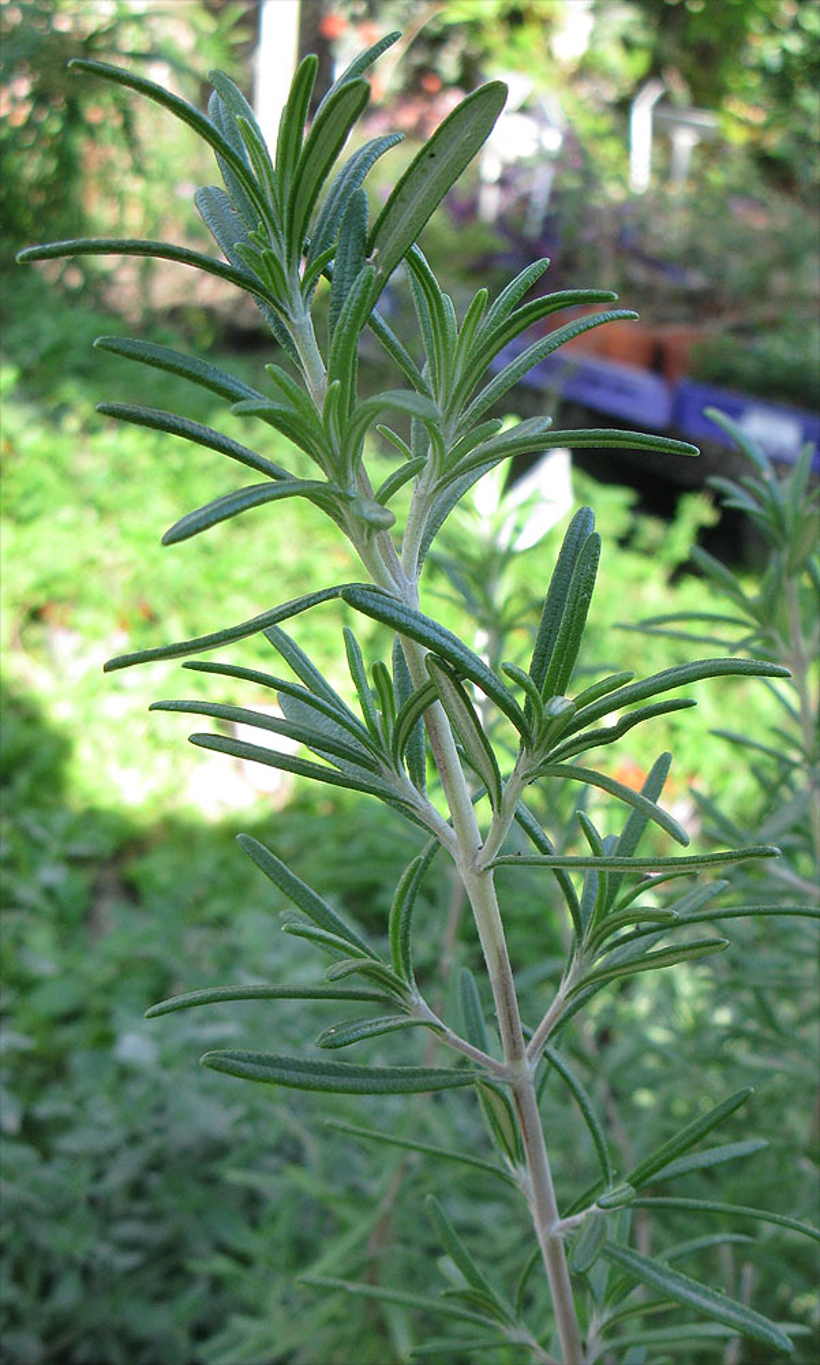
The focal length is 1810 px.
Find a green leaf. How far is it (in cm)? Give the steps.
Pixel: (632, 861)
Edge pixels: (487, 864), (777, 856)
Size in the image = sqrt((777 - 487)^2 + (864 - 856)^2) = 290 px
Physical size ≈ 3.1 cm
Depth = focal length * physical size / size in the image = 1810 * 3.1 / 290 = 19.3 cm
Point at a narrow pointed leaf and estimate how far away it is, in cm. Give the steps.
Pixel: (336, 1073)
Edge pixels: (202, 1062), (470, 1084)
Size in the image = sqrt((470 - 202)^2 + (1084 - 1062)^2) = 269 px
Physical size ≈ 3.1 cm
Depth = focal length * physical size / size in the image = 1810 * 3.1 / 269 = 20.9 cm
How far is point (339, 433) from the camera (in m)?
0.191
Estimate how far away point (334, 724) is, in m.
0.214
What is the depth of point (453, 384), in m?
0.204
